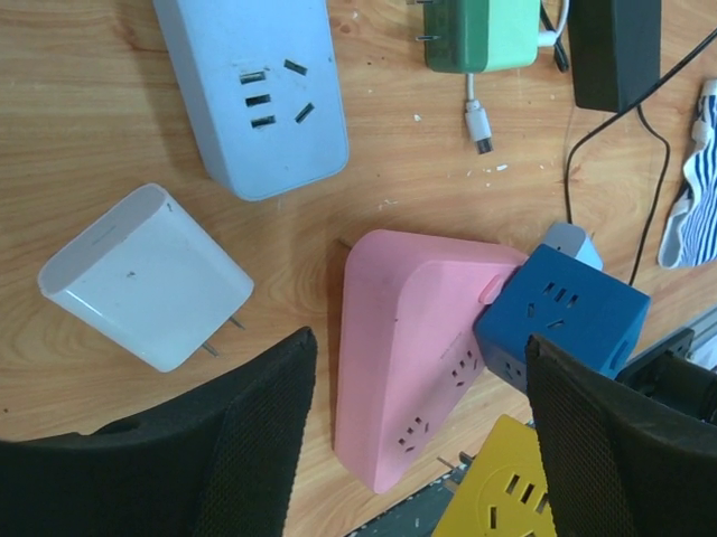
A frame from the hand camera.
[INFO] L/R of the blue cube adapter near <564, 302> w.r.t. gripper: right
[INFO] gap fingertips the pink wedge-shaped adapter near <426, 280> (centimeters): 4
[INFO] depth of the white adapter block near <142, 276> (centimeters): 14
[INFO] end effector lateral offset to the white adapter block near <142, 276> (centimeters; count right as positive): -8
